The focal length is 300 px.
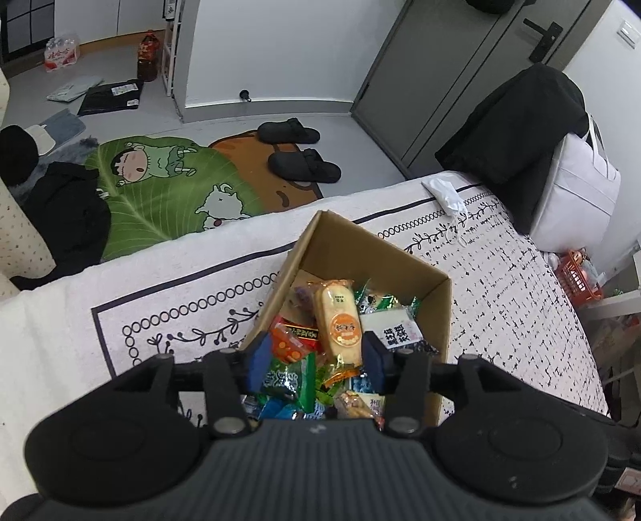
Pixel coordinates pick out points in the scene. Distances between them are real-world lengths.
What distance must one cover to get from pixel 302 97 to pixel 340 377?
1.400 meters

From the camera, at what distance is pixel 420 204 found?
0.479m

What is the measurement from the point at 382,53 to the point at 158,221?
1304 mm

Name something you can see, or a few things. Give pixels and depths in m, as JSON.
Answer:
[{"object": "face mask", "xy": [445, 192], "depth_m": 0.478}, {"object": "long rice cracker pack", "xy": [339, 317], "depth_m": 0.264}, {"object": "patterned bed cover", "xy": [521, 281], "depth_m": 0.470}]

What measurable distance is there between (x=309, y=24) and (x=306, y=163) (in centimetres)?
63.1

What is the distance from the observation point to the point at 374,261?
1.005 feet

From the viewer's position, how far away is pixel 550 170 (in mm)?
472

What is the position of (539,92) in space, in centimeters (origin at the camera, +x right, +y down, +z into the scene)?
(48.4, -37.8, 42.6)

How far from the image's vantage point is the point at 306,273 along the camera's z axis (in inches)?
13.69

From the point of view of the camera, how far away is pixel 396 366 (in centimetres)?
9.6

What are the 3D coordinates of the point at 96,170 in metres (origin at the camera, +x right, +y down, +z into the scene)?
(-0.738, -0.322, 0.759)

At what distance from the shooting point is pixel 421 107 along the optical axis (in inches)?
45.89

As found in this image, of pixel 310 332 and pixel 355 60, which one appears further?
pixel 355 60

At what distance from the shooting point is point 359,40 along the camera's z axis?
1097 millimetres

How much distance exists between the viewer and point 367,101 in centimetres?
140.8

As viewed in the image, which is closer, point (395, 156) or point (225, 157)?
point (225, 157)

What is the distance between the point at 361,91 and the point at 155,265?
5.006 ft

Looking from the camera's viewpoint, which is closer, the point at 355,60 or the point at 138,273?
the point at 138,273
